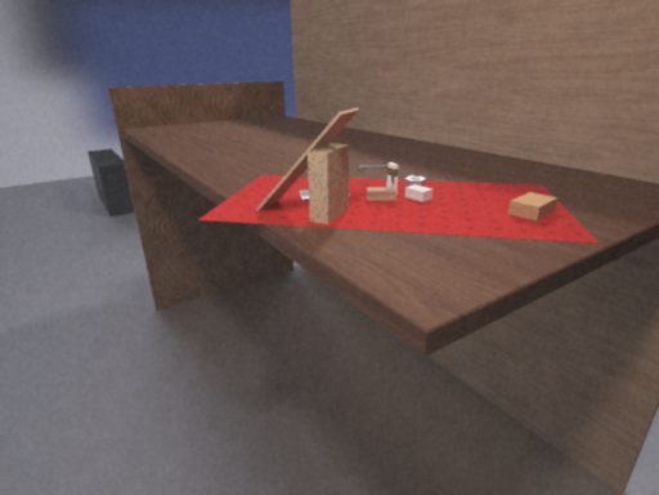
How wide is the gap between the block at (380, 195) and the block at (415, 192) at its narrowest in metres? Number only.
0.020

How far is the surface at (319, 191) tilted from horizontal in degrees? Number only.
90

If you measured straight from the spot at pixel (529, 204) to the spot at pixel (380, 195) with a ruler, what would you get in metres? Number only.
0.229

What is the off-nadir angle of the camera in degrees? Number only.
66

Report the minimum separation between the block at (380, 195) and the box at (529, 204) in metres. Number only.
0.177

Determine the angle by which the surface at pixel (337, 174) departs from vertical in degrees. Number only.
0

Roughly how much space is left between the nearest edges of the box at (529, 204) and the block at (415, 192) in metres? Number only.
0.129

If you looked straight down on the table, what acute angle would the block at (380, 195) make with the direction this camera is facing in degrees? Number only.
87

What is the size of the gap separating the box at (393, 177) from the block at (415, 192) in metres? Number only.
0.015

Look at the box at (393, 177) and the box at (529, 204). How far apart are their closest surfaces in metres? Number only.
0.187

